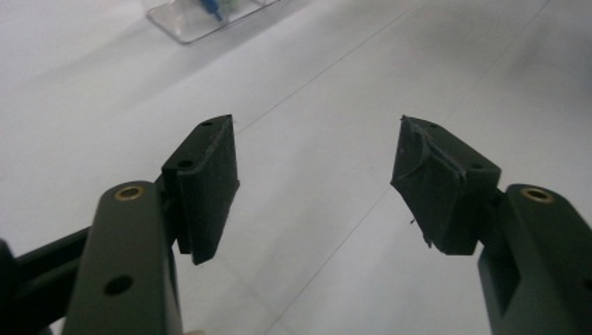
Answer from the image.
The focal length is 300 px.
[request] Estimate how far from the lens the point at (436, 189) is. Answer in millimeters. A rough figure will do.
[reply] 88 millimeters
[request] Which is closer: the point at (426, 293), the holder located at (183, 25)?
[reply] the point at (426, 293)
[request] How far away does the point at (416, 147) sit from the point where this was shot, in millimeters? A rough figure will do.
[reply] 99 millimeters
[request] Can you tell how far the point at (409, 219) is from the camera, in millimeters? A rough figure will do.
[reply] 171 millimeters
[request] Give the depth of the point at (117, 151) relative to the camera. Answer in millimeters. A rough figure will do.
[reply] 178 millimeters
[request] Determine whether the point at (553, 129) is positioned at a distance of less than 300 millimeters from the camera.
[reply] yep
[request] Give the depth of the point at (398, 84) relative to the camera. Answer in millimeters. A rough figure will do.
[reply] 231 millimeters
